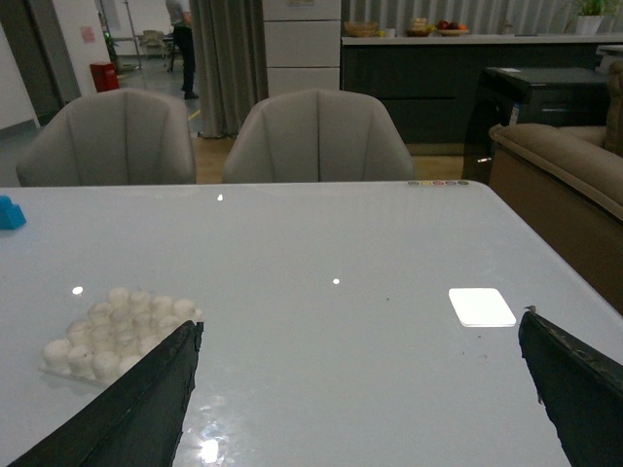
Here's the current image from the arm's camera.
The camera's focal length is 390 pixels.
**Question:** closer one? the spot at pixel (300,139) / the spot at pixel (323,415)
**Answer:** spot at pixel (323,415)

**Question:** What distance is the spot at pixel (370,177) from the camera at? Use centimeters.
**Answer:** 96.3

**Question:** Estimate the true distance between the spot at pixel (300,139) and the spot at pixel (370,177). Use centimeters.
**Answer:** 19.7

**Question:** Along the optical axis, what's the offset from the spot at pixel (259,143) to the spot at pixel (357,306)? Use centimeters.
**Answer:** -42.7

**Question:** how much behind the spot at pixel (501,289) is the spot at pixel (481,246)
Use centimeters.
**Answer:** 9.8

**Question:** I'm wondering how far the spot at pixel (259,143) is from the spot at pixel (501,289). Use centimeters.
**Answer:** 63.8

